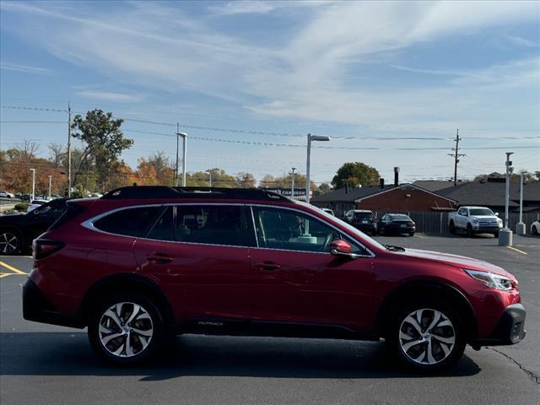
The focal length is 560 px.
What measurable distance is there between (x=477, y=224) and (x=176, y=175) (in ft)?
132

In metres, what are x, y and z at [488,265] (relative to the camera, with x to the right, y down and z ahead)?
(2.34, 0.67, 5.98)

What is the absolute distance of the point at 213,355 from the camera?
249 inches

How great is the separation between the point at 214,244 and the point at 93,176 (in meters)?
75.9

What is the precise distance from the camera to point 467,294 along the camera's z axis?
5.52m

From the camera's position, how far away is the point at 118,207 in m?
6.00

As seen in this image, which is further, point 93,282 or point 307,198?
point 307,198

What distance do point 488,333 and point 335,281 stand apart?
1.60 m

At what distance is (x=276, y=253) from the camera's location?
18.5 ft

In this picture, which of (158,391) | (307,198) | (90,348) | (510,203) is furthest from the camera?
(510,203)

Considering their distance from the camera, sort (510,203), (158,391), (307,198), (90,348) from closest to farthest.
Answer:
(158,391) < (90,348) < (307,198) < (510,203)

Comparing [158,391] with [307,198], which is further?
[307,198]

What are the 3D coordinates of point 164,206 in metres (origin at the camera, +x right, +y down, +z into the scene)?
(-1.12, 0.04, 5.96)

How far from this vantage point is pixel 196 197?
236 inches

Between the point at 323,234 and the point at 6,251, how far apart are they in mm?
14105

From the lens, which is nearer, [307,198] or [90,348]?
[90,348]

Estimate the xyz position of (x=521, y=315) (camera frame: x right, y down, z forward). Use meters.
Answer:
(2.53, 1.15, 5.63)

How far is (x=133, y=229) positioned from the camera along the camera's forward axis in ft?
19.3

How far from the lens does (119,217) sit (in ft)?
19.6

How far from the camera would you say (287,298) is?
557 cm

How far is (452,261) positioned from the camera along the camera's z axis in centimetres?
572

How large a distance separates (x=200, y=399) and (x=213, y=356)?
1407 mm

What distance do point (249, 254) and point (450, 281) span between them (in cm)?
202
